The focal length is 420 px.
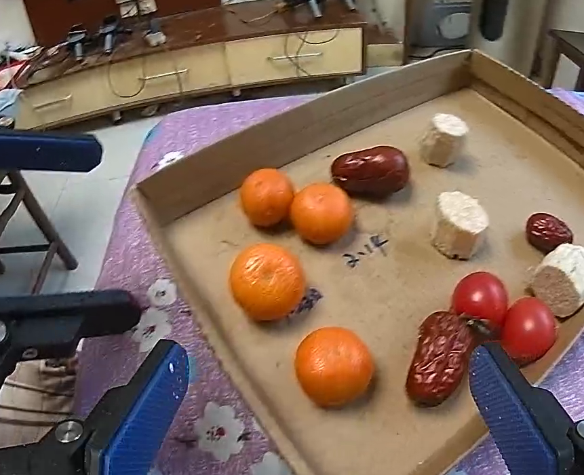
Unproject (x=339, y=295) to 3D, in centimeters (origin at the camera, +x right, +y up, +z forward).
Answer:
(2.4, -3.0, 21.3)

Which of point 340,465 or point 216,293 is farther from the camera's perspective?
point 216,293

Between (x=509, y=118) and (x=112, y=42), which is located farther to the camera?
(x=112, y=42)

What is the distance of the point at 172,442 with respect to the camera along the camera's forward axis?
17.0cm

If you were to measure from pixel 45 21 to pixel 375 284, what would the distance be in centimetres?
231.2

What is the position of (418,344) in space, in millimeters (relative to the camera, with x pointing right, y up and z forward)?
(55, -47, 173)

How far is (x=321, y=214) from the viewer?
21.9 centimetres

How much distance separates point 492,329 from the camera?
0.575 ft

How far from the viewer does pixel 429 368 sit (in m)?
0.164

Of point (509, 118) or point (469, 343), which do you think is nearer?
point (469, 343)

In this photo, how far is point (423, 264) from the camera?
0.727ft

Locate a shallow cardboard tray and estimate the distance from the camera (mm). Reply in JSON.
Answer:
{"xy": [574, 119], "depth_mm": 258}

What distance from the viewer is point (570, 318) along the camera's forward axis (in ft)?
0.599

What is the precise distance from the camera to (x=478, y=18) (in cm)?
162.3

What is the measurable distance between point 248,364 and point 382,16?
2.150 metres

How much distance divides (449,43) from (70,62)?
1.965m

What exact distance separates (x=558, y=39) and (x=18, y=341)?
169.2 centimetres

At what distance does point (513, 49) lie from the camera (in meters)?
1.628
